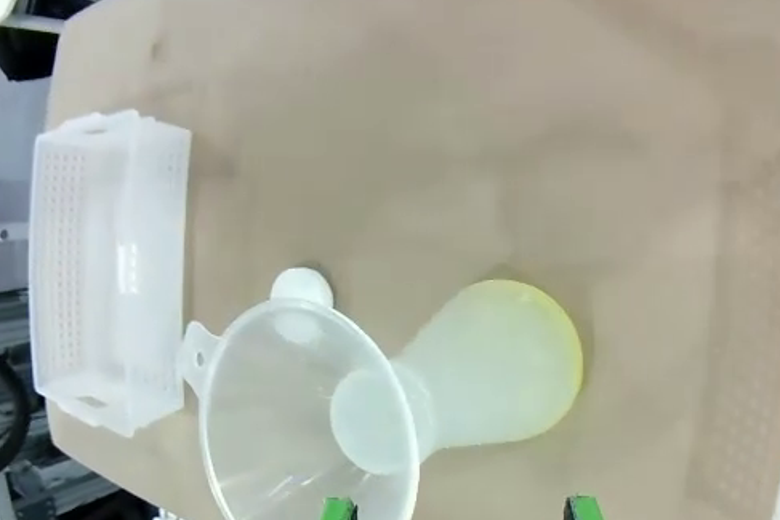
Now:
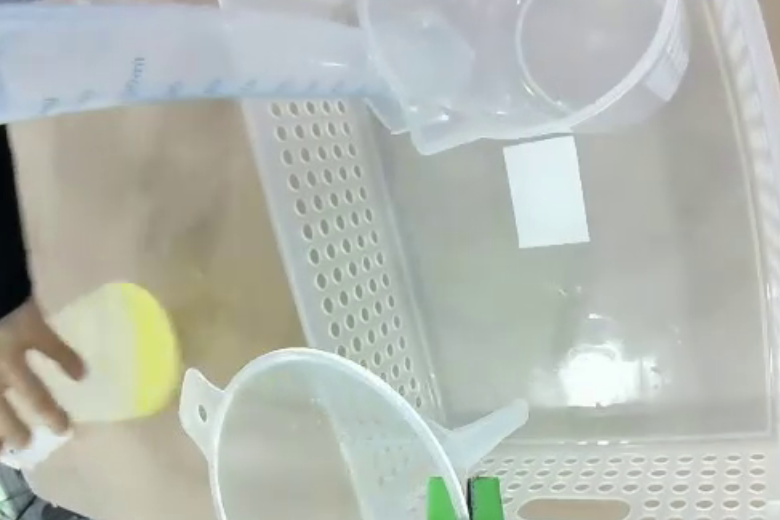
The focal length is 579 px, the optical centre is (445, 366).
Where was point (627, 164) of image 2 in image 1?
out of view
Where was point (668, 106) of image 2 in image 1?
out of view
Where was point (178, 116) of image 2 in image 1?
[581, 117]
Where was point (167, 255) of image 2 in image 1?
[493, 258]
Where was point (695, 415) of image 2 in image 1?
out of view
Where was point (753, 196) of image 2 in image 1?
out of view
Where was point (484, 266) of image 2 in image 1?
out of view
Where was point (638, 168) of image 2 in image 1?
out of view
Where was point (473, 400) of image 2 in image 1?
out of view
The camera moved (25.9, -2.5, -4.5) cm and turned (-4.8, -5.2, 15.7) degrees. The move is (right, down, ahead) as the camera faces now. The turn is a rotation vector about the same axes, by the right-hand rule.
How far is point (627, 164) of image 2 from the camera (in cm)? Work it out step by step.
Match in image 1: out of view, so can't triangulate
Estimated depth ≈ 25.3 cm
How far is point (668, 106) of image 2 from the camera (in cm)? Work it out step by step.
Match in image 1: out of view, so can't triangulate
Estimated depth ≈ 23.4 cm
